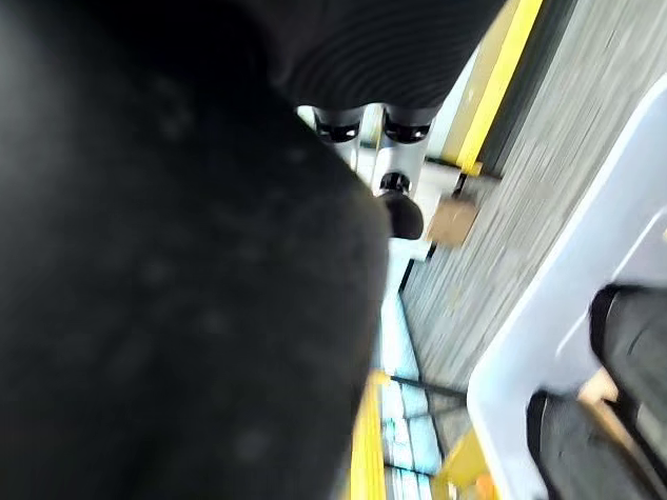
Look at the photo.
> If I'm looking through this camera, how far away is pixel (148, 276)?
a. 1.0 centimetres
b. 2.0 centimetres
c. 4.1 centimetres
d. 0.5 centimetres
c.
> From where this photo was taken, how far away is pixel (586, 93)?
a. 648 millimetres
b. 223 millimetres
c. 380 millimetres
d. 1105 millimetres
d.
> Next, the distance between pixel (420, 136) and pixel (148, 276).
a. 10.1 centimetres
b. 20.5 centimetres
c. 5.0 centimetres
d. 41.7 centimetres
a.
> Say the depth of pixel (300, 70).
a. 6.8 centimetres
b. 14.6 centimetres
a.
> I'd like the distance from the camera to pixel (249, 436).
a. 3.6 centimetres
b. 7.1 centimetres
a.
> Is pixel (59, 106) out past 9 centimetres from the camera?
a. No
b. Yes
a.
